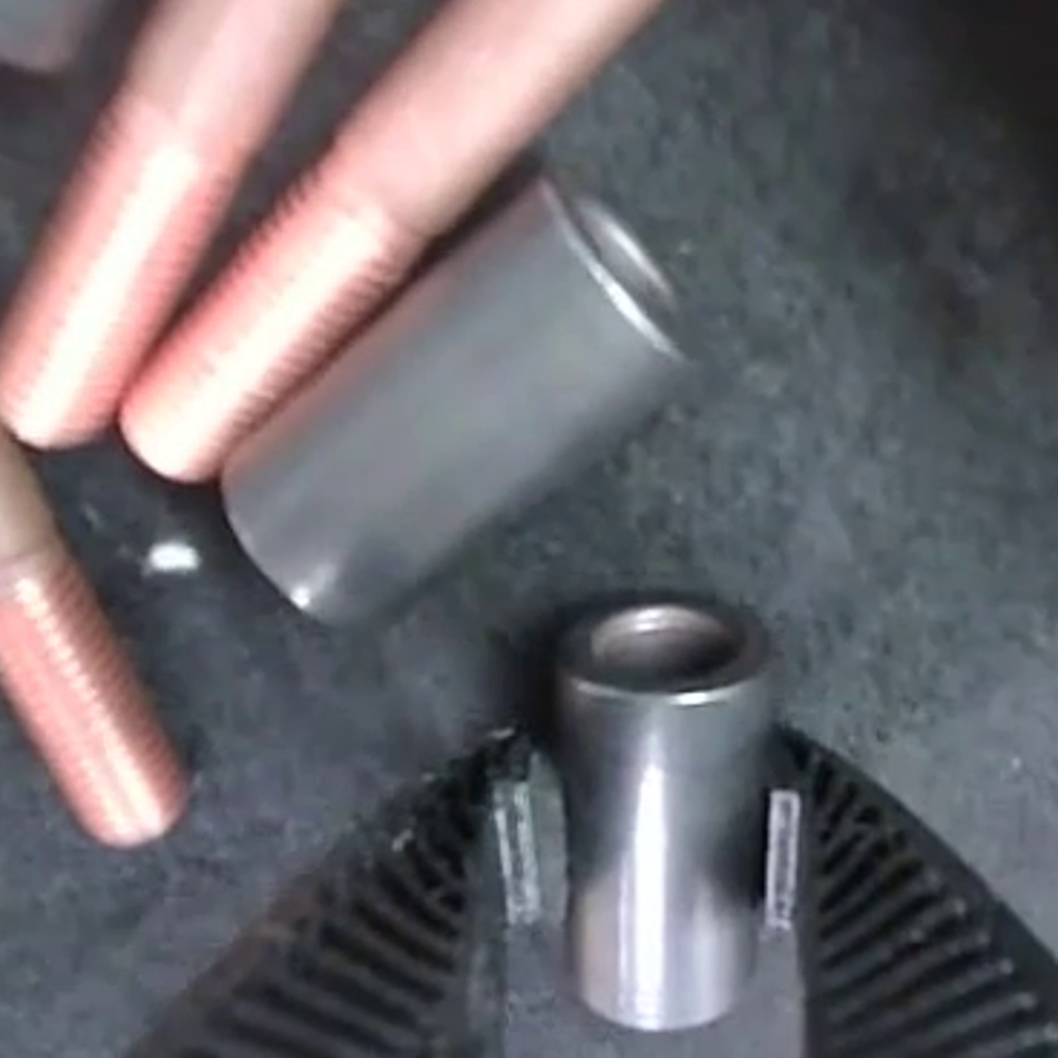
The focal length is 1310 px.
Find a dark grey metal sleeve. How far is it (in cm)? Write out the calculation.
Position in the image: (530, 352)
Opposite edges: (261, 569), (646, 254)
Span in the image = sqrt((646 - 261)**2 + (569 - 254)**2) = 497 px
Real span ~ 4.3 cm
Distance = focal length * real span / span in the image = 1310 * 4.3 / 497 = 11.3 cm
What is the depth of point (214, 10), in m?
0.097
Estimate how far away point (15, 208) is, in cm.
11.1
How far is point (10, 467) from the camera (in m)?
0.115
